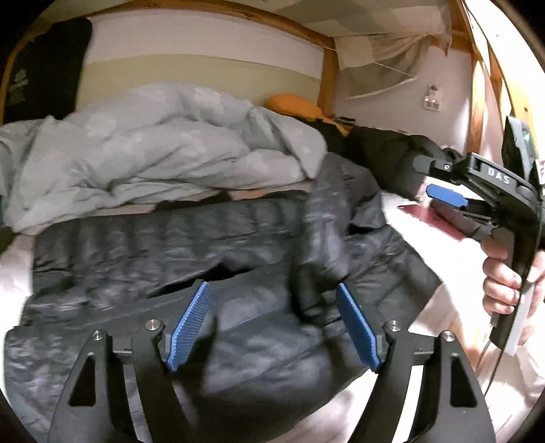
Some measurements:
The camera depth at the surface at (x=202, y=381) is 0.099 m.
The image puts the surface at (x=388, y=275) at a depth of 0.223 m.
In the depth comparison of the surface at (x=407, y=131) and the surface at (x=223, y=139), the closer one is the surface at (x=223, y=139).
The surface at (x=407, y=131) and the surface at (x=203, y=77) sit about 1.107 m from each other.
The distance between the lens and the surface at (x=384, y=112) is 0.942 m.
